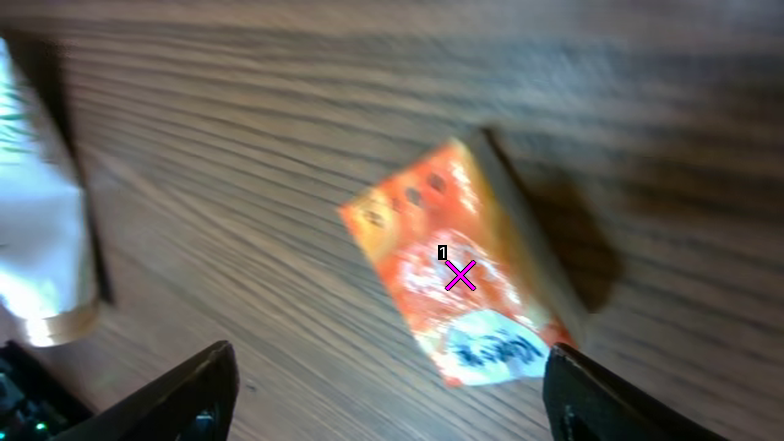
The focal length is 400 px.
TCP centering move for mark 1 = 20 mm to the right and 9 mm up
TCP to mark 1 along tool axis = 25 mm
